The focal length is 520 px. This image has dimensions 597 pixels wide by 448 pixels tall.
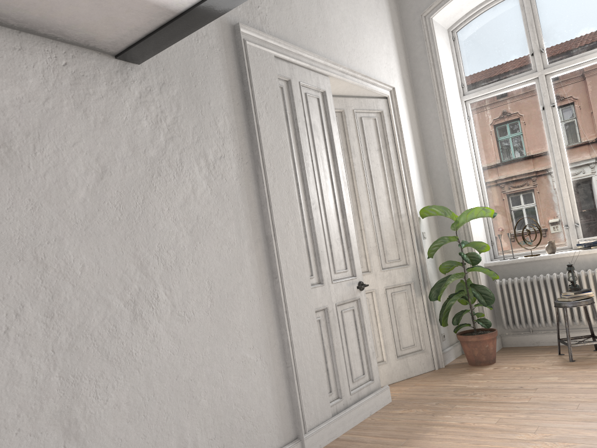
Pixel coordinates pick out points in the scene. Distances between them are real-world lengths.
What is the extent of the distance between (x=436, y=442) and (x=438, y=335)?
81.4 inches

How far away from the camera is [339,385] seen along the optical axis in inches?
151

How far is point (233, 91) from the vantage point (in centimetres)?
343

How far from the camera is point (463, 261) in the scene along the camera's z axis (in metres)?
5.19

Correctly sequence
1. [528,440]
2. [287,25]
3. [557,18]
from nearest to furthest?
1. [528,440]
2. [287,25]
3. [557,18]

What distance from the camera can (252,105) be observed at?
3.55 meters

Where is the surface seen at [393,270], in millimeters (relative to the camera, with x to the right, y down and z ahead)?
(931, 417, 5079)

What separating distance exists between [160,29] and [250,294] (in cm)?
159

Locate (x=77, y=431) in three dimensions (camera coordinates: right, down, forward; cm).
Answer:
(-95, 87, 222)

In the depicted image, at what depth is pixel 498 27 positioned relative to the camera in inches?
231

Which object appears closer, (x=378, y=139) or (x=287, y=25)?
(x=287, y=25)

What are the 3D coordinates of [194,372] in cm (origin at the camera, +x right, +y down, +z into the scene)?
(-56, 77, 277)

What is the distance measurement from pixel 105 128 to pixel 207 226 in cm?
79

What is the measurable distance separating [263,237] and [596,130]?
395 cm

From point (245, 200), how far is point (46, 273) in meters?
1.38

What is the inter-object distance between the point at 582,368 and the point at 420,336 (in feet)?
4.65

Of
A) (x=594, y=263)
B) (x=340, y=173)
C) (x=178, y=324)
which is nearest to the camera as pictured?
(x=178, y=324)

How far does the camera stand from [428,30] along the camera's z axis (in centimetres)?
582

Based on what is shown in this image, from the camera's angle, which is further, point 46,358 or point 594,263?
point 594,263

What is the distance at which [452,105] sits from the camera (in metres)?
5.81

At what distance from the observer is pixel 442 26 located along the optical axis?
604 centimetres

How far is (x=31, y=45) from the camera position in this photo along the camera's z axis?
2360 mm
